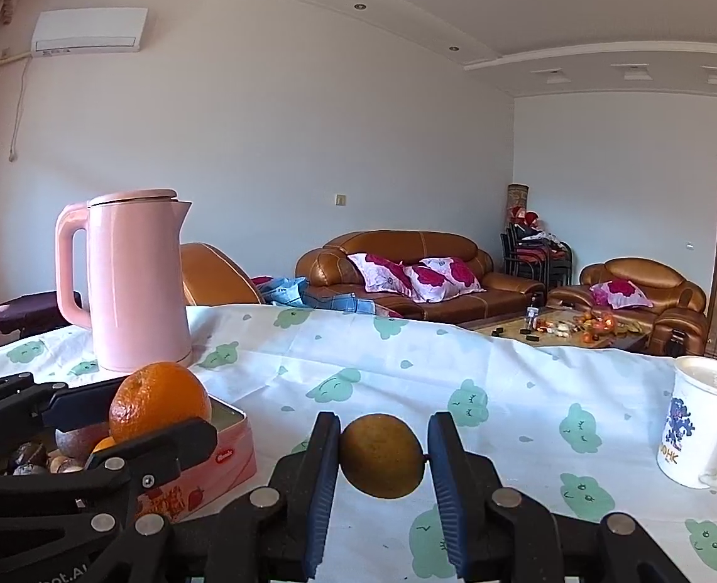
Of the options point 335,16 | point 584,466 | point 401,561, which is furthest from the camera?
point 335,16

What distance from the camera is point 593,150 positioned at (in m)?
3.547

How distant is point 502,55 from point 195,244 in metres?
3.607

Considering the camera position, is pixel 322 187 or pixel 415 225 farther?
pixel 415 225

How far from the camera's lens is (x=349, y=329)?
0.474 m

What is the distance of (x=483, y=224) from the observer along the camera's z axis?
4180 mm

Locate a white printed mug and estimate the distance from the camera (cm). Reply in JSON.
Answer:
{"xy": [704, 426], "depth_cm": 19.7}

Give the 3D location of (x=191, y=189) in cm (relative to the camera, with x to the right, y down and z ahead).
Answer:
(-111.6, -69.2, 235.0)

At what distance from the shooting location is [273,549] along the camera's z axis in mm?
63

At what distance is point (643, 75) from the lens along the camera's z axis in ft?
8.621

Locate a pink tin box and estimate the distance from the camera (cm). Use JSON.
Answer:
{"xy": [226, 457], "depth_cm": 23.7}

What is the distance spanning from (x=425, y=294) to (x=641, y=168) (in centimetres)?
288.8

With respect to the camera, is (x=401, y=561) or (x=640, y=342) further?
(x=640, y=342)

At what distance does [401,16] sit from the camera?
2.769 meters

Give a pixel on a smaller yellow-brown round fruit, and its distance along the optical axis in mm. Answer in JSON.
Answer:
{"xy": [383, 455], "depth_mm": 104}

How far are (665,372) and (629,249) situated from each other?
3.951 metres

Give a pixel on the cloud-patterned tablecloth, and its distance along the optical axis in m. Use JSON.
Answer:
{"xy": [503, 394], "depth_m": 0.372}

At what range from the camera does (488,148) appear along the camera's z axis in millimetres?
4091

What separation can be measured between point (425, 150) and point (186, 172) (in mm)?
2218

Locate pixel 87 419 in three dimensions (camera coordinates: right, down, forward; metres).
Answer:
(-0.123, 0.054, 0.134)

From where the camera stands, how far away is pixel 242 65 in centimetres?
237.0
